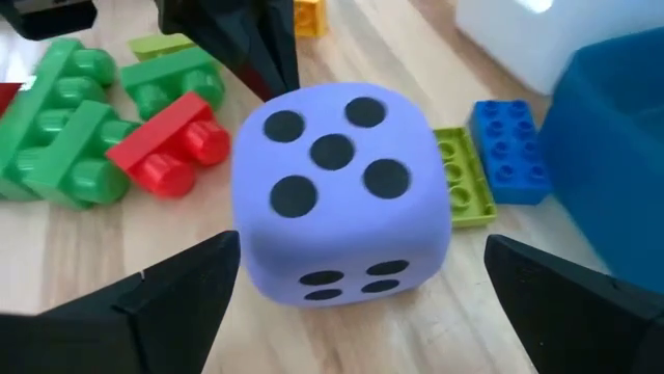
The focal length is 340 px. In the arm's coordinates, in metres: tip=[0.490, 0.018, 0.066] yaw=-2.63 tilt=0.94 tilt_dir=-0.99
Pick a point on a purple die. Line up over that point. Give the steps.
Purple die: pixel (342, 198)
Going straight down, the gripper lands at: (365, 253)
Error right in the image ≈ -0.006 m
Error up in the image ≈ 0.017 m
Image right, in the arm's axes = (cos(yaw), sin(yaw)) = (cos(-2.63), sin(-2.63)) = (-0.872, -0.490)
Image up, in the arm's axes = (-sin(yaw), cos(yaw)) = (0.490, -0.872)
Move = error right × image right + error up × image up = -0.006 × (-0.872, -0.490) + 0.017 × (0.490, -0.872) = (0.014, -0.012) m
New position = tip + move = (0.490, 0.018) + (0.014, -0.012) = (0.504, 0.006) m
Distance to move = √(0.014² + (-0.012)²) = 0.018 m
Lined up already (within 0.02 m)? 0.018 < 0.02, so yes
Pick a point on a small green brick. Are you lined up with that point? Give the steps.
Small green brick: pixel (471, 198)
Going straight down, the gripper lands at: (365, 253)
Error right in the image ≈ 0.061 m
Error up in the image ≈ 0.053 m
Image right, in the arm's axes = (cos(yaw), sin(yaw)) = (cos(-2.63), sin(-2.63)) = (-0.872, -0.490)
Image up, in the arm's axes = (-sin(yaw), cos(yaw)) = (0.490, -0.872)
Move = error right × image right + error up × image up = 0.061 × (-0.872, -0.490) + 0.053 × (0.490, -0.872) = (-0.027, -0.076) m
New position = tip + move = (0.490, 0.018) + (-0.027, -0.076) = (0.463, -0.058) m
Distance to move = √((-0.027)² + (-0.076)²) = 0.081 m
Lined up (within 0.02 m)? 0.081 ≥ 0.02, so no
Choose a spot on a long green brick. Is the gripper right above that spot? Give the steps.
Long green brick: pixel (158, 79)
Going straight down, the gripper lands at: (365, 253)
Error right in the image ≈ -0.134 m
Error up in the image ≈ 0.143 m
Image right, in the arm's axes = (cos(yaw), sin(yaw)) = (cos(-2.63), sin(-2.63)) = (-0.872, -0.490)
Image up, in the arm's axes = (-sin(yaw), cos(yaw)) = (0.490, -0.872)
Move = error right × image right + error up × image up = -0.134 × (-0.872, -0.490) + 0.143 × (0.490, -0.872) = (0.187, -0.059) m
New position = tip + move = (0.490, 0.018) + (0.187, -0.059) = (0.677, -0.041) m
Distance to move = √(0.187² + (-0.059)²) = 0.196 m
Lined up (within 0.02 m)? 0.196 ≥ 0.02, so no
